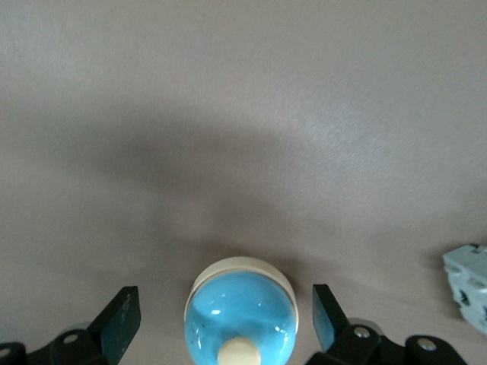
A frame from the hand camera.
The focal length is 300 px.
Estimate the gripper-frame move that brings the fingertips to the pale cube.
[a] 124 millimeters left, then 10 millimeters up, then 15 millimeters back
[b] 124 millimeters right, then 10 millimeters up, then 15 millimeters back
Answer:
b
